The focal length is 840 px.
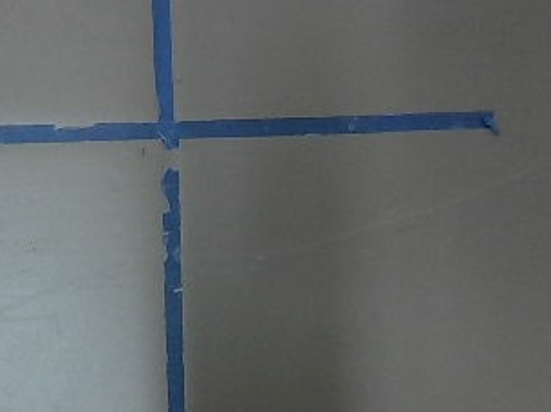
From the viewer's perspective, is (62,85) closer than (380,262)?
Yes

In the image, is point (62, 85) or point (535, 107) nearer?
point (62, 85)

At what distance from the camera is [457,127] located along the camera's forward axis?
49.5 centimetres

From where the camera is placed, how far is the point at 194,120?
47.4 centimetres

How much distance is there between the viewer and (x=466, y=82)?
495 millimetres

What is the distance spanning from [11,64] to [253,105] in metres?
0.137

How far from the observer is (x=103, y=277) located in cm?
47.0

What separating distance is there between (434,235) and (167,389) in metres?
0.178

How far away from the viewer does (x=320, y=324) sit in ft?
1.606

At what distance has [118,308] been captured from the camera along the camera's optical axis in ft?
1.549

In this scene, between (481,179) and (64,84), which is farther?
(481,179)

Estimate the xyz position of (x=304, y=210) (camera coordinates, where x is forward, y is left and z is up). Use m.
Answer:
(0.485, -0.016, -0.003)

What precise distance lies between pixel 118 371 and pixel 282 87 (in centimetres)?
18.7

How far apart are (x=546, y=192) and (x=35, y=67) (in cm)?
29.9

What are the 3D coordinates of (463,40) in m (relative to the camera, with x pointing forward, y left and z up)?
(0.493, -0.104, 0.092)

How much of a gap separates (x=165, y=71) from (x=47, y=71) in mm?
66

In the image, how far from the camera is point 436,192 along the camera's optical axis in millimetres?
495

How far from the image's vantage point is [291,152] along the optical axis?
0.482 metres

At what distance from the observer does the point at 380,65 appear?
48.7 centimetres

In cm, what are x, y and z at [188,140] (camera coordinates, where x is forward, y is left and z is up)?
(47.4, 4.9, 3.7)

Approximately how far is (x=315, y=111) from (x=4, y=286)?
203mm
